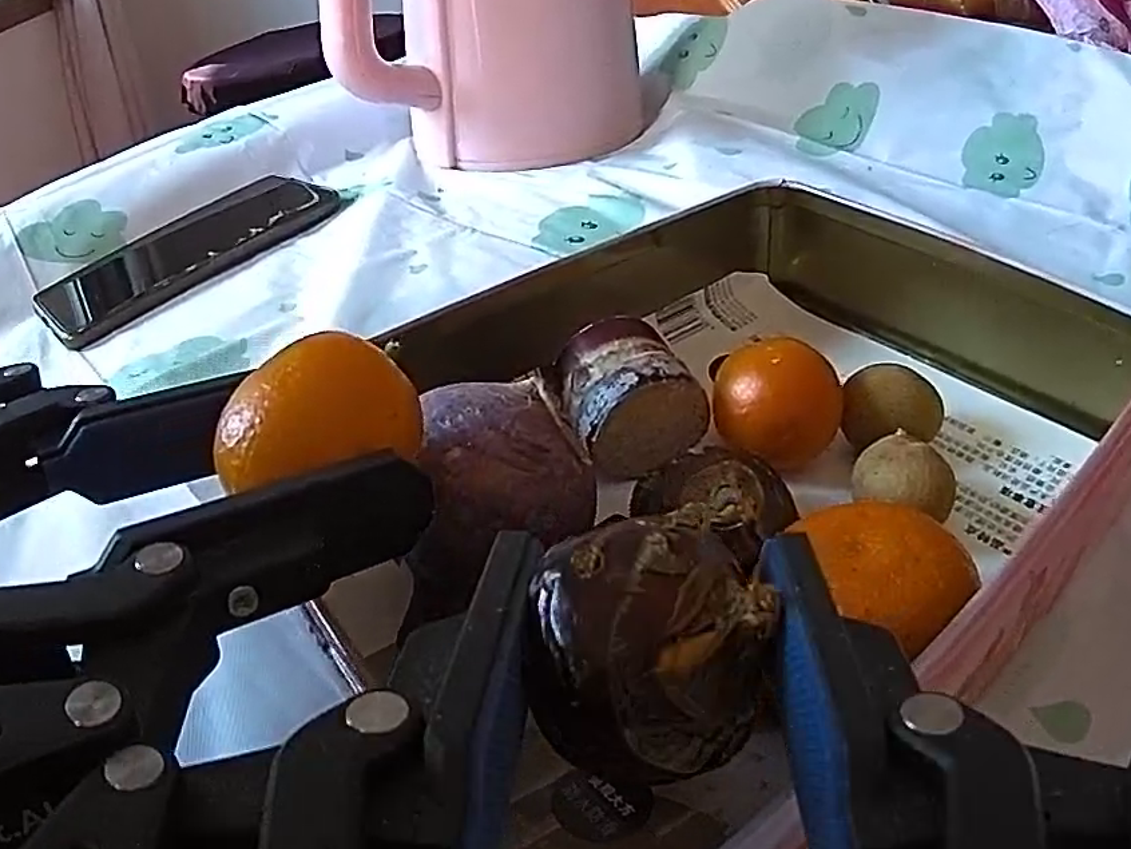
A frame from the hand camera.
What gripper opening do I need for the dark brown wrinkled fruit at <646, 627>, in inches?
That'd be about 1.2 inches.
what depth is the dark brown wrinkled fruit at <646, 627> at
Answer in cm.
It's about 9.8 centimetres away.
